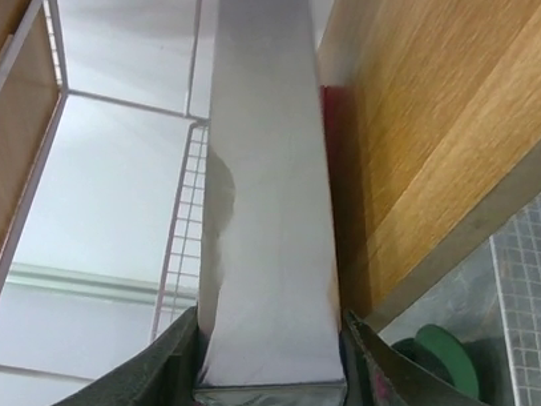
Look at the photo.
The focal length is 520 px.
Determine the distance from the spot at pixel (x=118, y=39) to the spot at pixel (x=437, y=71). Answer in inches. Approximately 12.2 inches
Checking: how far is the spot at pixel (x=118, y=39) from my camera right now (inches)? Approximately 14.9 inches
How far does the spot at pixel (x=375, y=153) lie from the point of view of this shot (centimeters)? Approximately 15.4 centimeters
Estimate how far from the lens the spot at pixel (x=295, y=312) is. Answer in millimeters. Approximately 120 millimeters
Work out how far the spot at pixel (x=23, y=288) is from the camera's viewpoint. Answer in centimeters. Approximately 80.1 centimeters
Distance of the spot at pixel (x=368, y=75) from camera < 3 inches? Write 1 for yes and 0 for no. 0
